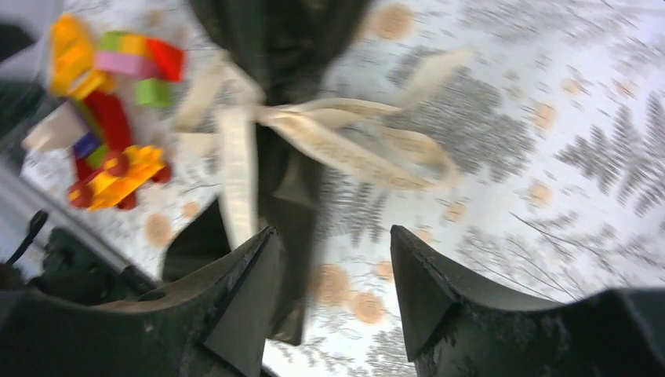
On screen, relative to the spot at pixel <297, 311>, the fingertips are higher.
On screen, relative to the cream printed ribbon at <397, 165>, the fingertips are lower.
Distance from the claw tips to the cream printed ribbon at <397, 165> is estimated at 6 in.
